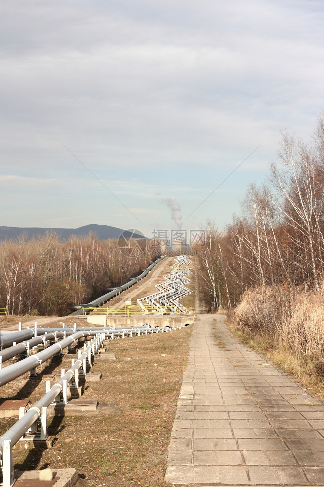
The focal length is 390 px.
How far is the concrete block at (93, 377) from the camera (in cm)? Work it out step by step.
Endpoints: (85, 376), (101, 376)
Actual span ~ 38.4 cm
Apparent span = 101 - 85 = 16 px
Depth = focal length * actual span / apparent span = 390 * 38.4 / 16 = 936.0 cm
